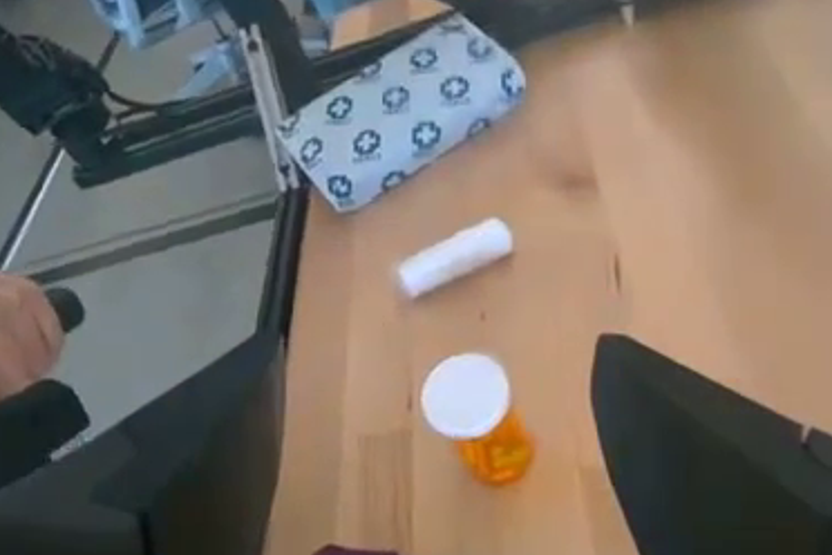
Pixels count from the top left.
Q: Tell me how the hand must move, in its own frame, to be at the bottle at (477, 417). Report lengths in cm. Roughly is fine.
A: 3 right, then 14 down, then 20 forward
